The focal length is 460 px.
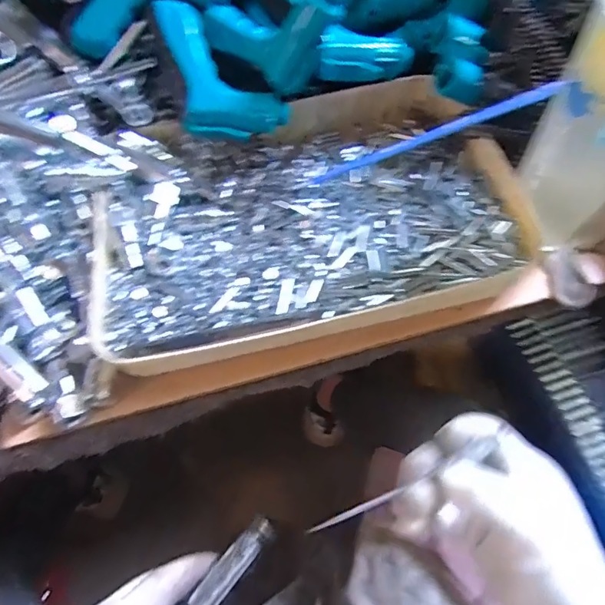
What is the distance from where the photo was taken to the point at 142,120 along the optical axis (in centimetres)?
39.0

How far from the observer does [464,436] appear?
0.291 meters

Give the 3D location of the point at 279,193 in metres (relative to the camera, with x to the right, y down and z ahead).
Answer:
(-0.020, -0.095, 0.397)

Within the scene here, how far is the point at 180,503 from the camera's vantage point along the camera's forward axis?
90.7 cm

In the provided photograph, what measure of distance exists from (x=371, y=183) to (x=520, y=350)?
0.982ft

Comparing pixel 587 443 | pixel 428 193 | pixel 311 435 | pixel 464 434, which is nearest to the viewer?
pixel 464 434

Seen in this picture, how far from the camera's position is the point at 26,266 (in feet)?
1.101

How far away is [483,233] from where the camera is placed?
345mm

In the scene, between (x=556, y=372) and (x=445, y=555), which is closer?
(x=445, y=555)

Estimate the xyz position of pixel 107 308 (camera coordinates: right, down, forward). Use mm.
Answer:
(-141, 4, 330)

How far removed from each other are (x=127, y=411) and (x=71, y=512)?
569 mm

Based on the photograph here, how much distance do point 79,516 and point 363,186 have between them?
0.750 meters

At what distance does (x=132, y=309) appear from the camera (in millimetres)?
331

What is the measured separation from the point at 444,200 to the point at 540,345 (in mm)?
298

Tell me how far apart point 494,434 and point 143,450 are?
29.40 inches

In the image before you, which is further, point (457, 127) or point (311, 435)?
point (311, 435)

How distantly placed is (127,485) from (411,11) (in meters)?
0.859

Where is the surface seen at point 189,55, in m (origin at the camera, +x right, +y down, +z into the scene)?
(-0.093, -0.203, 0.376)

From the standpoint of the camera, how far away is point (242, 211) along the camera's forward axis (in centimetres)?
38.2

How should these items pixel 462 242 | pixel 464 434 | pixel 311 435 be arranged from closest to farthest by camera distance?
pixel 464 434
pixel 462 242
pixel 311 435

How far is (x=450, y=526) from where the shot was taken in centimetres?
29.5

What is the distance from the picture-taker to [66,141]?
0.357m

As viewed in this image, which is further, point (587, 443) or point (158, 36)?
point (587, 443)
